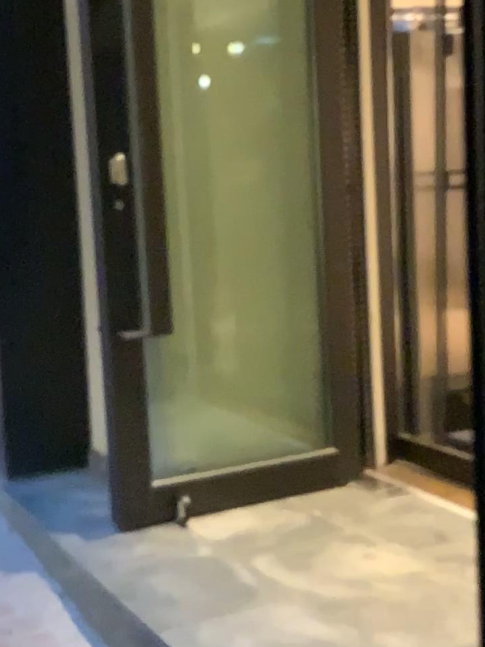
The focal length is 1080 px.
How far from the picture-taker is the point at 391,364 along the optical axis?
10.2 ft

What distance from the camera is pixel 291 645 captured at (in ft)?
7.44

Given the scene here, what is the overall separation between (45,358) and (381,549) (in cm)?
135

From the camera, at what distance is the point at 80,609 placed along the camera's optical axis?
2.79 meters

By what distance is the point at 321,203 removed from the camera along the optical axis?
3349 millimetres

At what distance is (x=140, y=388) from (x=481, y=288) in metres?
1.60

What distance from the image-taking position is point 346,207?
10.9ft

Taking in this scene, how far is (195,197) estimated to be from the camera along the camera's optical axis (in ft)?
10.4

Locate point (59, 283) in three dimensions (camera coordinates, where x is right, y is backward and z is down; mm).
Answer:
(-602, -3544, -132)

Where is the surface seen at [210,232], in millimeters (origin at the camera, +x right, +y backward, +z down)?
(-95, -3214, -270)

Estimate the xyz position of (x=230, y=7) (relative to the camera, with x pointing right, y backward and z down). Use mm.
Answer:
(-34, -3169, -941)

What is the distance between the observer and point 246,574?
8.70 feet

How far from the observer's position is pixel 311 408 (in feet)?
11.4

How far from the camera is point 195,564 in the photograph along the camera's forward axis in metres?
2.73
